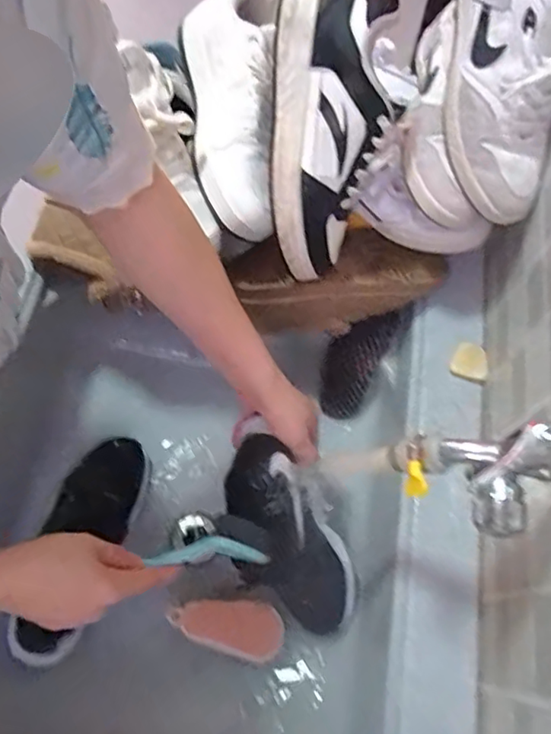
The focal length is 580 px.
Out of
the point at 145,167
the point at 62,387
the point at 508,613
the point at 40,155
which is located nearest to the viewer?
the point at 40,155

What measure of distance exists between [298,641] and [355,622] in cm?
7.0

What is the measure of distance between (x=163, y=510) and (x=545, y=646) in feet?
1.591

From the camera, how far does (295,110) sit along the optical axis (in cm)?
54.2

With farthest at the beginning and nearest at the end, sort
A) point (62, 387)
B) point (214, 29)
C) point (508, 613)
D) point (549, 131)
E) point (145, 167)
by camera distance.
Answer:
1. point (62, 387)
2. point (214, 29)
3. point (549, 131)
4. point (508, 613)
5. point (145, 167)

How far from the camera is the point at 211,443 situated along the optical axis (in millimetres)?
809

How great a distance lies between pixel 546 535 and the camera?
451 millimetres

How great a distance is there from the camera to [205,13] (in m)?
0.629

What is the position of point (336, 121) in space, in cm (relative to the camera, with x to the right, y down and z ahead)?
(5.6, -22.7, 54.3)

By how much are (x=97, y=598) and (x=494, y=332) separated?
48.0 cm

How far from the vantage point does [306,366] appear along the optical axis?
79.1 cm

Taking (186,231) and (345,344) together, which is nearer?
(186,231)

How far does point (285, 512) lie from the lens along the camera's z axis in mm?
589

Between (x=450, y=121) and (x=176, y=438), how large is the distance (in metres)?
0.512

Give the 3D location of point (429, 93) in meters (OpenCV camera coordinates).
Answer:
(0.157, -0.279, 0.598)

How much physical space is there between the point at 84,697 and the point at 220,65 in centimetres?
70.6

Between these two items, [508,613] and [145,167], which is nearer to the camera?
[145,167]

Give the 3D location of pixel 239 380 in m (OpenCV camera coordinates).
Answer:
(-0.035, 0.013, 0.567)

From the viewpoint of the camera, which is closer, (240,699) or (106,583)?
(106,583)

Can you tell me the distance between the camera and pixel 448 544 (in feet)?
1.877

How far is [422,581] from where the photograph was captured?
0.564 m

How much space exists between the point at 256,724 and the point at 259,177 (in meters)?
0.578

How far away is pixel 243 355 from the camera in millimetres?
556
